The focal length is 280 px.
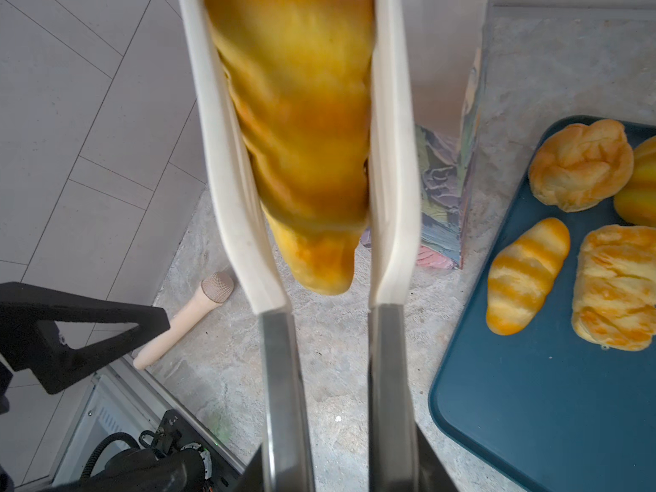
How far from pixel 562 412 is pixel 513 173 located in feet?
0.85

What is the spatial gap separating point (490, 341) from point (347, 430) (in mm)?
210

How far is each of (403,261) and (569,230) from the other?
35.4 cm

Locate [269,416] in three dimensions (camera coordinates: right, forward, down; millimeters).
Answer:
(-12, 60, 35)

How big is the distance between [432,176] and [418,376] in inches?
10.52

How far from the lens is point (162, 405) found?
48.8cm

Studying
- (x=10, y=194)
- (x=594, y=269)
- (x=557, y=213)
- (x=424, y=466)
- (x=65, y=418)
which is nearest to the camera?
(x=424, y=466)

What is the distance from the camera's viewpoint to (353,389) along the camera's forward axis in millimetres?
371

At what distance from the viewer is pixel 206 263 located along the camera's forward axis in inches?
20.83

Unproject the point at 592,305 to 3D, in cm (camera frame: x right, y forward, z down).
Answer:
(25.8, 26.4, 5.5)

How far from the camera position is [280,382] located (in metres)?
0.06

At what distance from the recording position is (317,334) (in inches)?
16.18

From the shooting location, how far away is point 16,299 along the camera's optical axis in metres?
0.14

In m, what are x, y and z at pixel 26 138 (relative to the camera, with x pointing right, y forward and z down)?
(-0.411, 0.416, -0.138)

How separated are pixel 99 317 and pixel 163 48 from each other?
51.7cm

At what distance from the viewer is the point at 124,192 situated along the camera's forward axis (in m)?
0.53

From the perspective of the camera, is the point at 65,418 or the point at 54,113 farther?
the point at 65,418

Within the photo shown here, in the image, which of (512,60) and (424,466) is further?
(512,60)

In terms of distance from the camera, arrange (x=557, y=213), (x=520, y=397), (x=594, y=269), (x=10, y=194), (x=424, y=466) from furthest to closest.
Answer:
(x=10, y=194) > (x=557, y=213) > (x=520, y=397) > (x=594, y=269) > (x=424, y=466)

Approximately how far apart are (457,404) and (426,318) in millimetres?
98

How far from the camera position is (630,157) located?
272 millimetres

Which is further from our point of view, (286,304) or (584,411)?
(584,411)

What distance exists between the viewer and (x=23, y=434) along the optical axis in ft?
1.67
